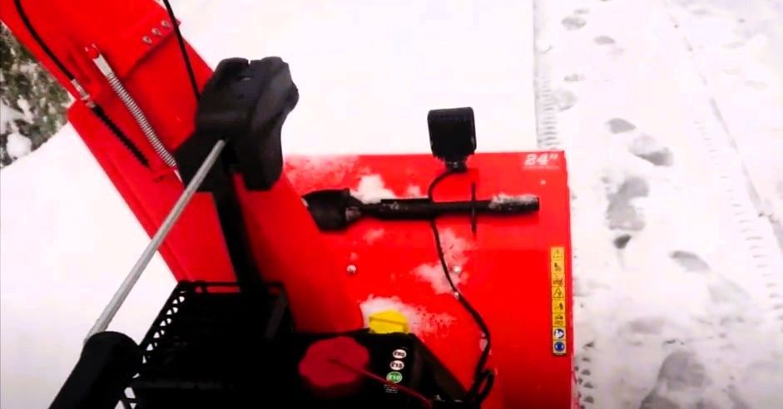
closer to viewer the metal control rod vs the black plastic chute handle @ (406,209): metal control rod
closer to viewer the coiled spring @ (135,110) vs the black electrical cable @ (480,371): coiled spring
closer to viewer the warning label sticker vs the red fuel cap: red fuel cap
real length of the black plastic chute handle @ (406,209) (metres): 0.31
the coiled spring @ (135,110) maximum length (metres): 0.14
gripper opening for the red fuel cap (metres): 0.07
